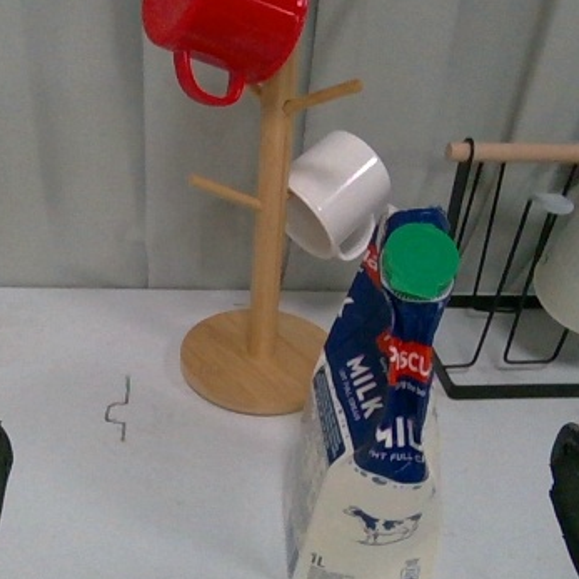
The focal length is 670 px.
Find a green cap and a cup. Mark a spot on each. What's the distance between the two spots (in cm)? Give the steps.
Green cap: at (419, 261), depth: about 26.9 cm
Cup: at (224, 4), depth: about 34.7 cm
Gap across the image: about 15.8 cm
Depth gap = 34.7 - 26.9 = 7.8 cm
Distance = sqrt(gap across the image^2 + depth gap^2) = sqrt(15.8^2 + 7.8^2) = 17.6 cm
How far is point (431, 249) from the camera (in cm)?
27.1
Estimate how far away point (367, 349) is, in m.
0.335
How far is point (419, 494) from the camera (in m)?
0.292
